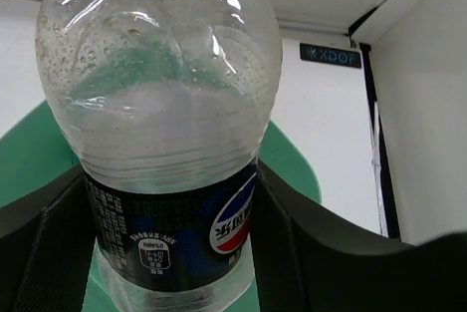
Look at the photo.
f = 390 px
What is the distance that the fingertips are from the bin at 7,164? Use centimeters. 18.3
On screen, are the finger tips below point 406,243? no
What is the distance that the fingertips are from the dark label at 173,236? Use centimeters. 4.2
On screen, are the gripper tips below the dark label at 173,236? no
